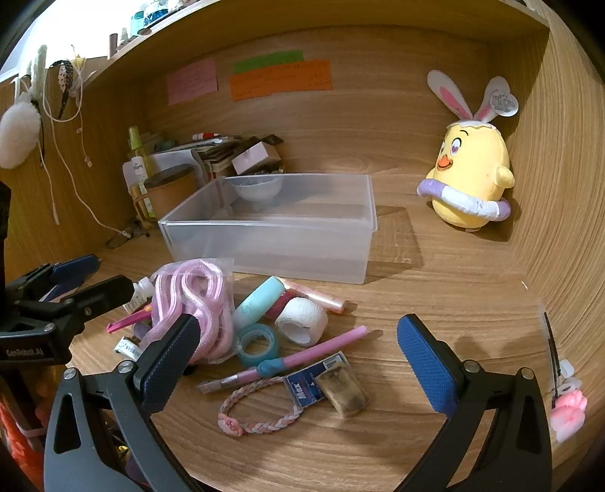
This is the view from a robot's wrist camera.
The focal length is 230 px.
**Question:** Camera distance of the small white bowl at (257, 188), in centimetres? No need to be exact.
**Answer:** About 37 centimetres

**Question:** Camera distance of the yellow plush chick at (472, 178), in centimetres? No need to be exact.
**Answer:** About 24 centimetres

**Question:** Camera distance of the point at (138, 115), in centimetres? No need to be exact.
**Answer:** About 41 centimetres

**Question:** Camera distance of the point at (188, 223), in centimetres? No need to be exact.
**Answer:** About 25 centimetres

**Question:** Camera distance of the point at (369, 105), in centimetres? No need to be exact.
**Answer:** About 35 centimetres

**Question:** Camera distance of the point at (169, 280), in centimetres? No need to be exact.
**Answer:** About 21 centimetres

